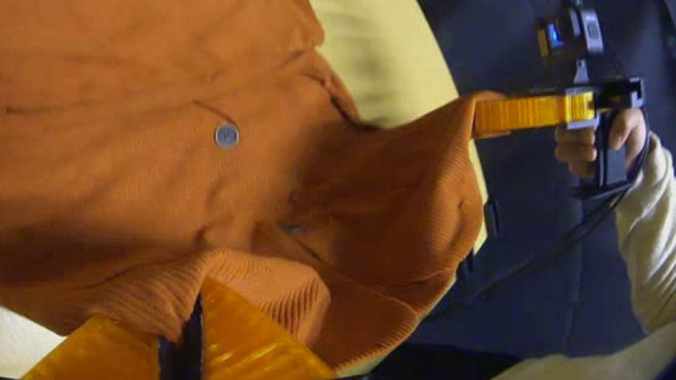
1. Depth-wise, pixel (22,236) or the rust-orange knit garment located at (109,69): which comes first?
Pixel (22,236) is closer to the camera.
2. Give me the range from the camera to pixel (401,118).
Pixel (401,118) sits about 55.7 centimeters away.
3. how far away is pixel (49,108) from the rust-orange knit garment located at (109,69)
I get 5.7 centimeters.
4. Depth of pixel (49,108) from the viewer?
The camera is 21.2 centimeters from pixel (49,108).
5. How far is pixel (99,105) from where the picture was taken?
Roughly 23.9 centimeters from the viewpoint.
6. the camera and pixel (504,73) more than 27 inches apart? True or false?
true
